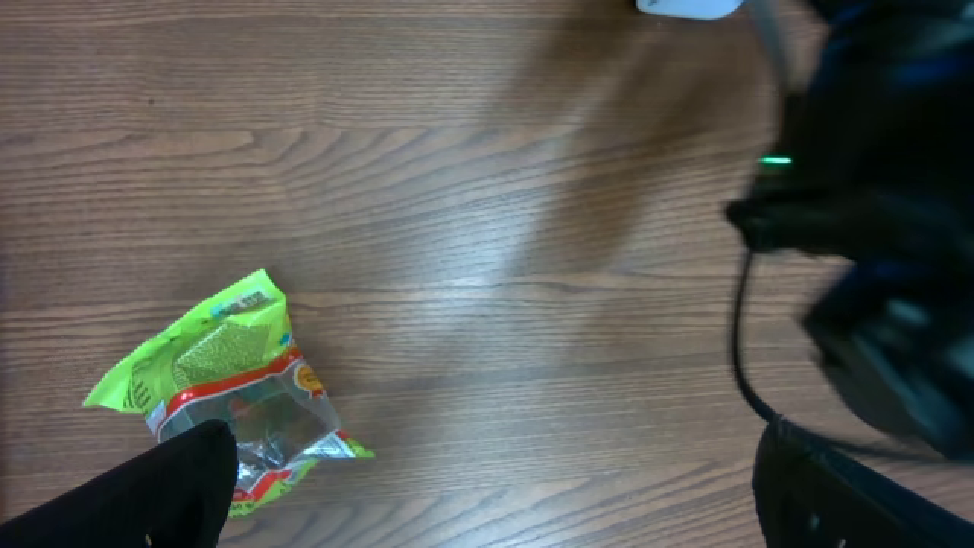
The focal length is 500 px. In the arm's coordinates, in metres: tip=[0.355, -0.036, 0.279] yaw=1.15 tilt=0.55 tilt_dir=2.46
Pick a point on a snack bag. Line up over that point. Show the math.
Snack bag: pixel (221, 367)
Spot straight below the gripper: (428, 344)
Gap right in the picture ≈ -0.132 m
Gap up in the picture ≈ -0.011 m
Picture right, in the arm's axes = (cos(yaw), sin(yaw)) = (cos(1.15), sin(1.15)) = (0.408, 0.913)
Picture up, in the arm's axes = (-sin(yaw), cos(yaw)) = (-0.913, 0.408)
Move = gap right · picture right + gap up · picture up = -0.132 · (0.408, 0.913) + (-0.011) · (-0.913, 0.408) = (-0.044, -0.125) m
Target = tip + move = (0.355, -0.036) + (-0.044, -0.125) = (0.311, -0.161) m
Length of the move = √((-0.044)² + (-0.125)²) = 0.133 m
Lined up already (within 0.02 m)? 0.133 ≥ 0.02, so no
